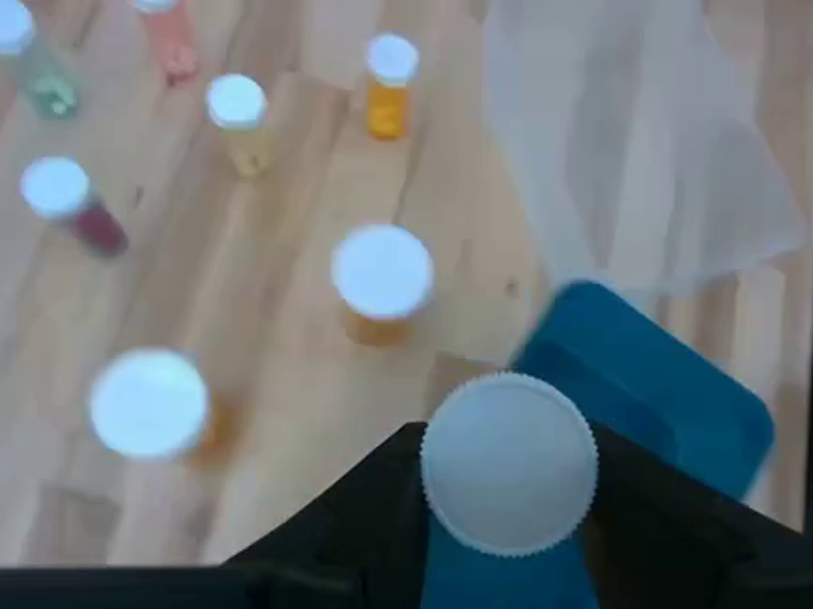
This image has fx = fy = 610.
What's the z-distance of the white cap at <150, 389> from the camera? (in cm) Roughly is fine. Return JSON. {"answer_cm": 25}
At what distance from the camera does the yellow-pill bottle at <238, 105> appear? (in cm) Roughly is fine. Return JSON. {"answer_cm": 29}
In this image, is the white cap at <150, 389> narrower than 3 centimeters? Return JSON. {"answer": false}
